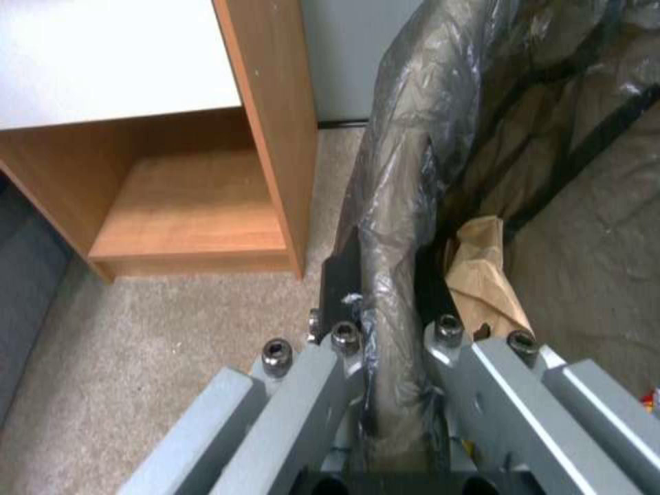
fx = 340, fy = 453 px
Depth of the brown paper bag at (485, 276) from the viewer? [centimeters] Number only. 23.2
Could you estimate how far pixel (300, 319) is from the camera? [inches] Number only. 22.3
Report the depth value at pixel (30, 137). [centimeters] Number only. 50.5
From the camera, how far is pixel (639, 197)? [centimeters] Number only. 20.3
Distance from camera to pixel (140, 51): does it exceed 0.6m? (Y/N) N
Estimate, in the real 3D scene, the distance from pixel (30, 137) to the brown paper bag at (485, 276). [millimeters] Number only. 640
